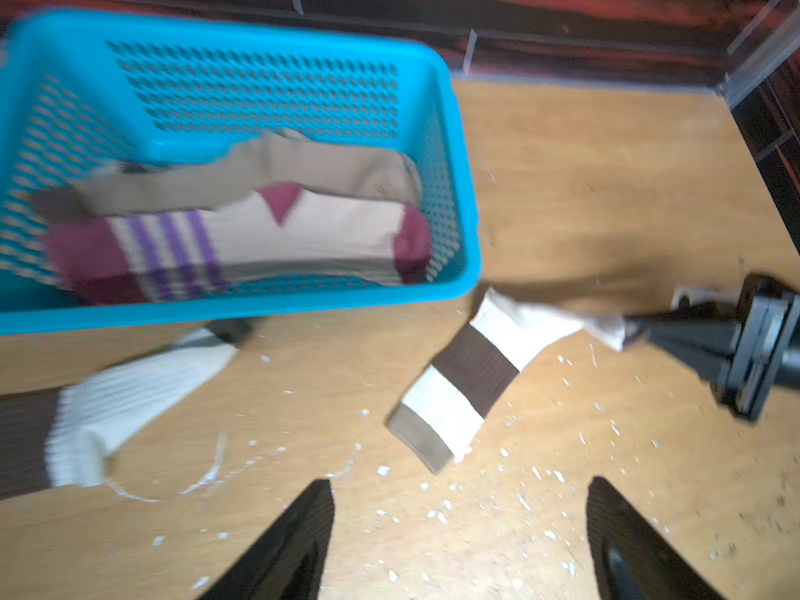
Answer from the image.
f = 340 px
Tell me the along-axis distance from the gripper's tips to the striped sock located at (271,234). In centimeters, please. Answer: Approx. 25.6 centimeters.
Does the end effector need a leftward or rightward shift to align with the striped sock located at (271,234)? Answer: That's left.
